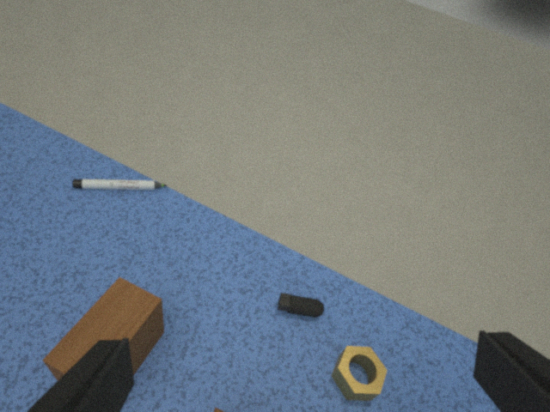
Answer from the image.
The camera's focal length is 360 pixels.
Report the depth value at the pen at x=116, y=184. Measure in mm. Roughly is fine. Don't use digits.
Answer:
Four hundred eight millimetres.
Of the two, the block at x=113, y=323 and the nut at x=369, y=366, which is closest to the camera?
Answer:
The block.
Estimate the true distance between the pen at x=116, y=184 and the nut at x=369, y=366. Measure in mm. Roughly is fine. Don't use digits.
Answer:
Three hundred twenty-six millimetres.
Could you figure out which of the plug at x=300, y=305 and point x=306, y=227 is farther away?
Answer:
Point x=306, y=227.
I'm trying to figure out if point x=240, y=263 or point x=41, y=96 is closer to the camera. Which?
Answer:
Point x=240, y=263.
